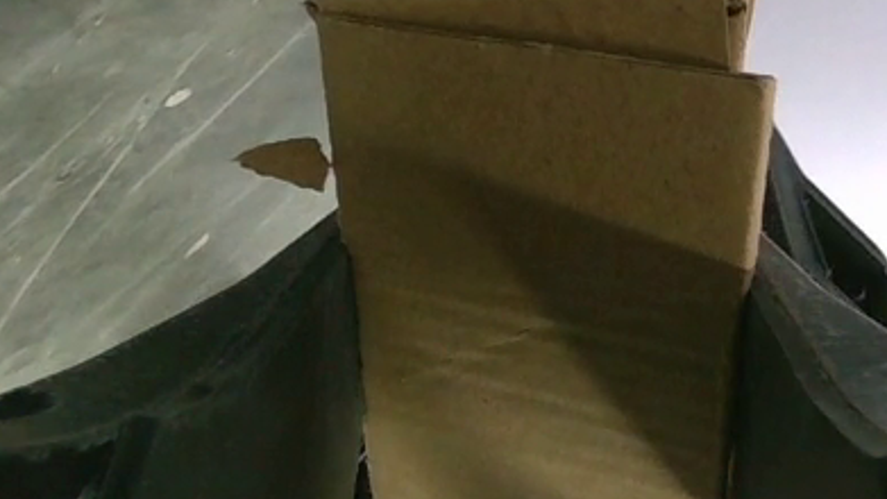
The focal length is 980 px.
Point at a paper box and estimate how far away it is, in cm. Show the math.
Location: (547, 112)
Endpoints: (339, 188), (758, 213)
Size in pixels = sqrt((758 - 339)^2 + (213 - 188)^2) = 420 px
Actual size ≈ 5.1 cm
Distance from the camera = focal length * actual size / size in pixels = 980 * 5.1 / 420 = 11.9 cm
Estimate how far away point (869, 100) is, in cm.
76.6
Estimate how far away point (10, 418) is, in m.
0.07
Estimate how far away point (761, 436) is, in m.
0.11
